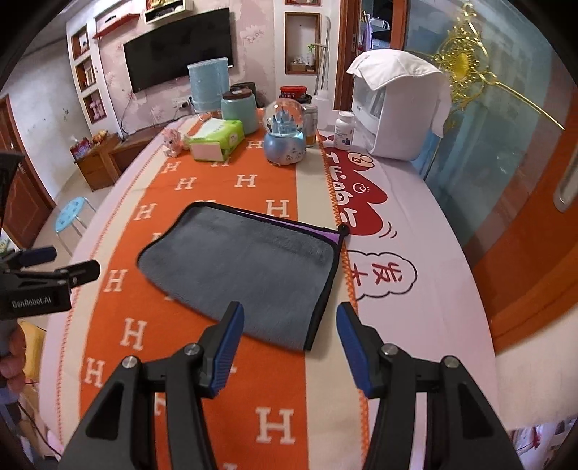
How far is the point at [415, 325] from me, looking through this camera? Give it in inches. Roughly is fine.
11
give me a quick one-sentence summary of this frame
A wrist or gripper camera looks down at a patterned orange and pink table in a living space, with a dark grey fabric piece lying flat in the middle, assorted items at the far end and black gripper fingers at the bottom.
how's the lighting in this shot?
Bright and fairly even
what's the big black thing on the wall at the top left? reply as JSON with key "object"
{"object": "flat-screen TV"}
